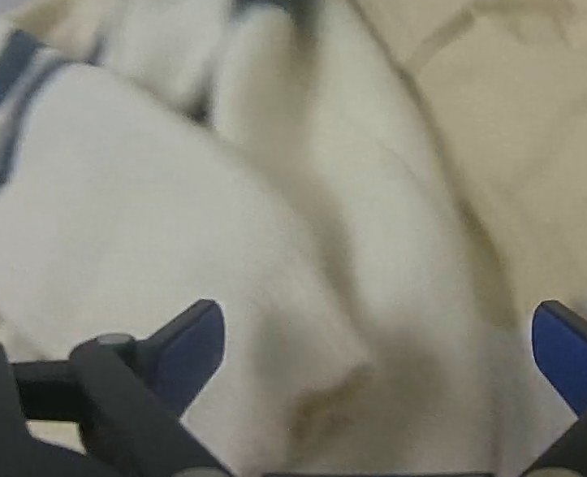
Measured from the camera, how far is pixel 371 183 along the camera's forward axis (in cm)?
21.0

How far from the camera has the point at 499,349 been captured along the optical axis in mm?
162

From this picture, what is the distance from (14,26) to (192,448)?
22.14 inches

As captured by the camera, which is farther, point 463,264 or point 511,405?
point 463,264

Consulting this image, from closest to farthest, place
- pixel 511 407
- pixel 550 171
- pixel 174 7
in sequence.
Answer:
1. pixel 511 407
2. pixel 550 171
3. pixel 174 7

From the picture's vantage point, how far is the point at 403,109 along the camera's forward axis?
22.2 centimetres

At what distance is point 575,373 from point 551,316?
0.044 ft

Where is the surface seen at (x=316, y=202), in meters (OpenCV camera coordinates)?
(0.008, -0.013, 0.222)

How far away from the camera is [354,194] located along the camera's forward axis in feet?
0.698

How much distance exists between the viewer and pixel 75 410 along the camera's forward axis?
8.2cm

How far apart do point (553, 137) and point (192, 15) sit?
20.4 cm

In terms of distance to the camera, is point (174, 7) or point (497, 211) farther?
point (174, 7)

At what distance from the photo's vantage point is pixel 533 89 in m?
0.191

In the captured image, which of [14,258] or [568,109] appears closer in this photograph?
[568,109]

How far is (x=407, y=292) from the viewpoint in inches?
6.98

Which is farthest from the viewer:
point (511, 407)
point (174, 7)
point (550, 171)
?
point (174, 7)

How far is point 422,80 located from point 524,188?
0.239ft

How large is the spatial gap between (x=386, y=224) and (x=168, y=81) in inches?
6.67

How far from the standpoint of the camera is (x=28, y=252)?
1.061 feet

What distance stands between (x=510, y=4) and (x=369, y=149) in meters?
0.083

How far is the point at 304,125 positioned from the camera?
25.1 centimetres

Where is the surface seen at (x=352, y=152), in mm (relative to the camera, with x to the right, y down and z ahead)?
(22, -32, 225)

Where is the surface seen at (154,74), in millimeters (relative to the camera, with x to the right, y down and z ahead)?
(-78, -88, 317)
